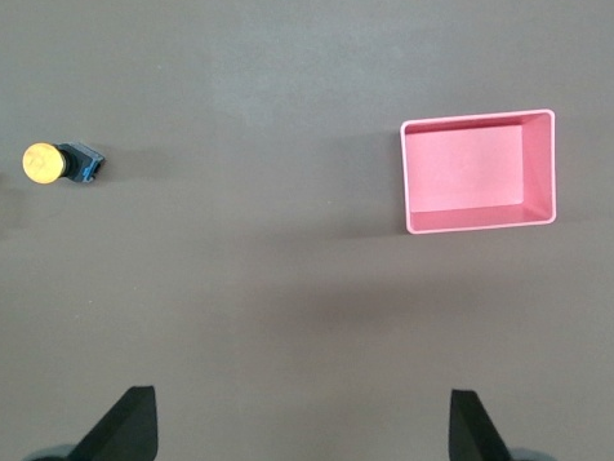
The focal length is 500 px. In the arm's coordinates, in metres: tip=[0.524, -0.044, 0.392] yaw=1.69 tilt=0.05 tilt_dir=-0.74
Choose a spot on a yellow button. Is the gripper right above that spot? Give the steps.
Yellow button: at (44, 163)
Where the gripper would land: (341, 221)
Gap right in the picture ≈ -0.278 m
Gap up in the picture ≈ 0.069 m
Picture right, in the arm's axes = (cos(yaw), sin(yaw)) = (cos(1.69), sin(1.69)) = (-0.119, 0.993)
Picture up, in the arm's axes = (-sin(yaw), cos(yaw)) = (-0.993, -0.119)
Move = gap right * picture right + gap up * picture up = -0.278 * (-0.119, 0.993) + 0.069 * (-0.993, -0.119) = (-0.035, -0.284) m
Goal = tip + move = (0.524, -0.044) + (-0.035, -0.284) = (0.489, -0.328) m
Distance to move = sqrt((-0.035)^2 + (-0.284)^2) = 0.286 m
Lined up (within 0.02 m)? 0.286 >= 0.02, so no
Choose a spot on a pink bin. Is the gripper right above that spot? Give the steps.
Pink bin: at (480, 172)
Where the gripper would land: (341, 221)
Gap right in the picture ≈ 0.150 m
Gap up in the picture ≈ 0.053 m
Picture right, in the arm's axes = (cos(yaw), sin(yaw)) = (cos(1.69), sin(1.69)) = (-0.119, 0.993)
Picture up, in the arm's axes = (-sin(yaw), cos(yaw)) = (-0.993, -0.119)
Move = gap right * picture right + gap up * picture up = 0.150 * (-0.119, 0.993) + 0.053 * (-0.993, -0.119) = (-0.070, 0.143) m
Goal = tip + move = (0.524, -0.044) + (-0.070, 0.143) = (0.454, 0.099) m
Distance to move = sqrt((-0.070)^2 + 0.143^2) = 0.159 m
Lined up (within 0.02 m)? 0.159 >= 0.02, so no
